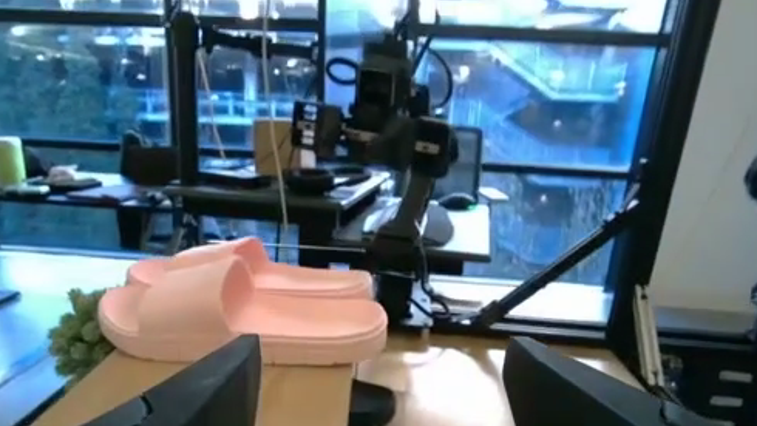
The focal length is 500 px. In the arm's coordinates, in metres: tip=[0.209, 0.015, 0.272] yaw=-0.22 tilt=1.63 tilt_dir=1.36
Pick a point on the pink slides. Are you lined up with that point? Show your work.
Pink slides: at (246, 306)
Going straight down, the gripper lands: below the image
Gap right in the image: about -0.089 m
Gap up in the image: about 0.312 m
Image right, in the arm's axes = (cos(yaw), sin(yaw)) = (cos(-0.22), sin(-0.22)) = (0.976, -0.218)
Image up, in the arm's axes = (-sin(yaw), cos(yaw)) = (0.218, 0.976)
Move = gap right * image right + gap up * image up = -0.089 * (0.976, -0.218) + 0.312 * (0.218, 0.976) = (-0.019, 0.324) m
New position = tip + move = (0.209, 0.015) + (-0.019, 0.324) = (0.190, 0.339) m
Length of the move = sqrt((-0.019)^2 + 0.324^2) = 0.325 m
Lined up (within 0.02 m)? 0.325 >= 0.02, so no
